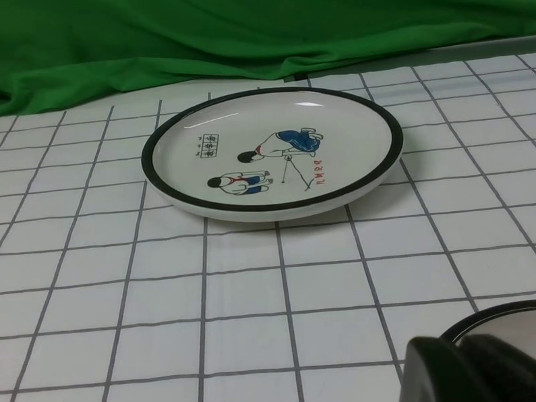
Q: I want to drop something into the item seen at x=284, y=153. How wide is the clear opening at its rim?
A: 0.18 m.
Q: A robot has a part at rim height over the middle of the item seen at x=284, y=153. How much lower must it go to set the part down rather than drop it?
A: 0.02 m.
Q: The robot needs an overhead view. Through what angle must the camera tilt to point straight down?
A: 57 degrees.
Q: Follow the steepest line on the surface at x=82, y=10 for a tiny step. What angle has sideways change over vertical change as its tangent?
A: 1 degree.
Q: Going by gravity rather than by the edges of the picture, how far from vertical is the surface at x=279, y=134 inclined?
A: 89 degrees.
